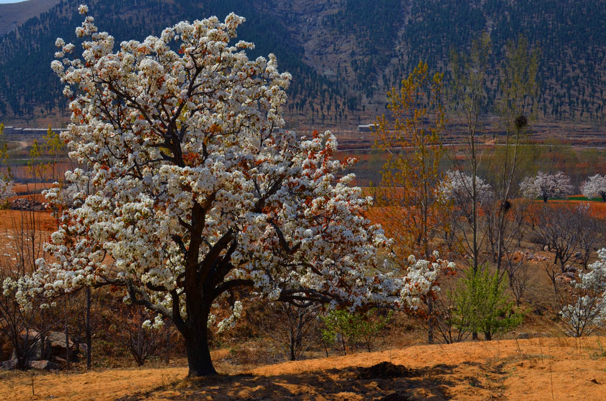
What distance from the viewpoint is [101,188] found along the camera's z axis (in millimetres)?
9070

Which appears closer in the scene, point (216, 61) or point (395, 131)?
point (216, 61)

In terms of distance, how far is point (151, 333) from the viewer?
16938 mm

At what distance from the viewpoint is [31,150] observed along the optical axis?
717 inches

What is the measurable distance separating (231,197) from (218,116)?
96.1 inches

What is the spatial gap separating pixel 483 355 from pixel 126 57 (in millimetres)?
9073

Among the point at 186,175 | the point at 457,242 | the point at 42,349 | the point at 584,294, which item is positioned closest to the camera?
the point at 186,175

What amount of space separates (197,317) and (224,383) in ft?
4.83

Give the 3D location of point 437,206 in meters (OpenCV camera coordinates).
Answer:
(4.89, 0.20, 17.47)

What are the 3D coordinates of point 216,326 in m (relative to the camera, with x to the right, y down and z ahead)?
(-4.02, 5.85, 22.30)

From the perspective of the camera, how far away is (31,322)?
1666cm

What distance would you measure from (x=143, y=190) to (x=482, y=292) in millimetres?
9745

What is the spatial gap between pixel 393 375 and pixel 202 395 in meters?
3.66

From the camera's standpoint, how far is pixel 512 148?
31.5 m

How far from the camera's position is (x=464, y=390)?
8.15m

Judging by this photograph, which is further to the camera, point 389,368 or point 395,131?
point 395,131

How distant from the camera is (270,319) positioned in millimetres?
22922

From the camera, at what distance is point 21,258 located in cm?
1667

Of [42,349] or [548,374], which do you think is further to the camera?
[42,349]

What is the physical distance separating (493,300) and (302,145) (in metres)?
7.68

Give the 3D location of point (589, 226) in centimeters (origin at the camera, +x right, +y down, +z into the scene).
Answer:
(2239, 206, 3766)

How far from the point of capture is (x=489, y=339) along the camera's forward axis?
1468 centimetres

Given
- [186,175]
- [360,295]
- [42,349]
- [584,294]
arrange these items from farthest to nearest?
1. [584,294]
2. [42,349]
3. [360,295]
4. [186,175]
